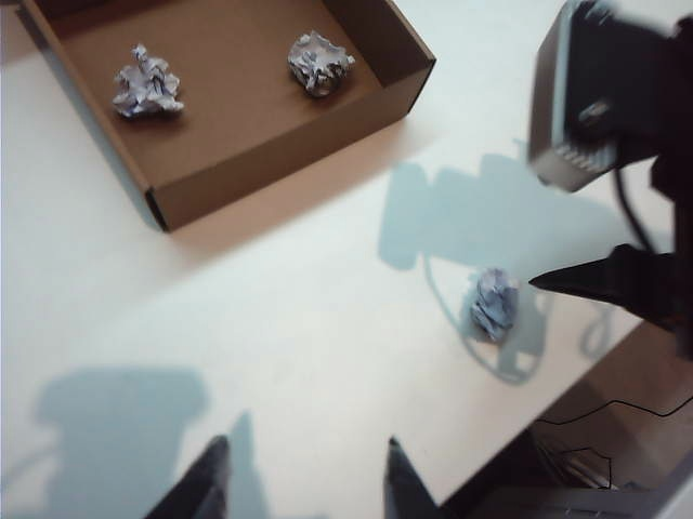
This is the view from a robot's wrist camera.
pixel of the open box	(272,162)
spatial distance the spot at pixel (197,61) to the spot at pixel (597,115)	29.0 centimeters
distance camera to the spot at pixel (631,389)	114.1 centimeters
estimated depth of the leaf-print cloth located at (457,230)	No leaf-print cloth in this image
